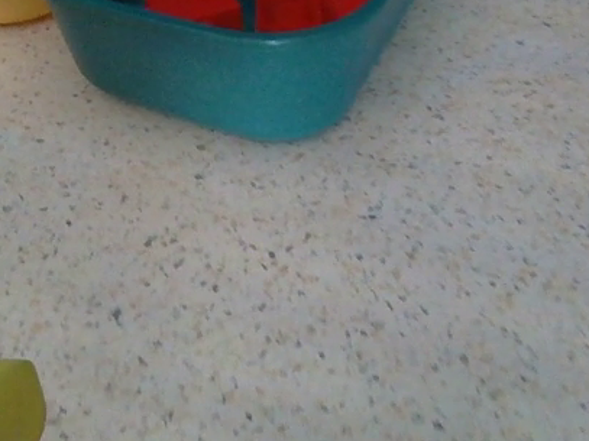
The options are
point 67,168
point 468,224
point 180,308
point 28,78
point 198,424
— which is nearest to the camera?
point 198,424

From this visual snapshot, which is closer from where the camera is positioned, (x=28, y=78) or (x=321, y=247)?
(x=321, y=247)

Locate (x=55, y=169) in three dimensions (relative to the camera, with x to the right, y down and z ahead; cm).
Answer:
(-10.2, -2.2, 24.5)

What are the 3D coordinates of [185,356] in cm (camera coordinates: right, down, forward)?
(-3.6, 4.5, 19.3)

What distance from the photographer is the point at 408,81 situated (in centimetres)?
27.8

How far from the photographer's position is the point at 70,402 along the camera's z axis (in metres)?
0.184

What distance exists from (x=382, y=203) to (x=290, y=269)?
0.049 metres

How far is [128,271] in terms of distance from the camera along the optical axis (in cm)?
21.4

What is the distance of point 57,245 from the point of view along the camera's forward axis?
221mm

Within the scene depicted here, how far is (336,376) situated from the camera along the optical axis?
0.188 metres

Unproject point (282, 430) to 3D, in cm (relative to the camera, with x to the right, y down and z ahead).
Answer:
(-0.3, 6.4, 17.8)

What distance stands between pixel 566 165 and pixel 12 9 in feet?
0.949

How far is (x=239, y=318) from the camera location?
0.201 metres

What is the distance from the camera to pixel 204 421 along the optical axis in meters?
0.181

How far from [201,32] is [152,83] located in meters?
0.050

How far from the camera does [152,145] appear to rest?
253 millimetres

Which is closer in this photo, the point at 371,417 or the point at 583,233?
the point at 371,417

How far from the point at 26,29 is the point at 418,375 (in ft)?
0.894

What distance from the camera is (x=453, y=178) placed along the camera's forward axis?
0.239 meters

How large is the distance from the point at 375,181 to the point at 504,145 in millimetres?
64

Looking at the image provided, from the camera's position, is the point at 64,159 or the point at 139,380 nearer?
the point at 139,380

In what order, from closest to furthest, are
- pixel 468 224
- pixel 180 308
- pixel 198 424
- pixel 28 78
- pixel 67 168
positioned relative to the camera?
pixel 198 424 < pixel 180 308 < pixel 468 224 < pixel 67 168 < pixel 28 78

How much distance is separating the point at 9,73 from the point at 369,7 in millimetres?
191
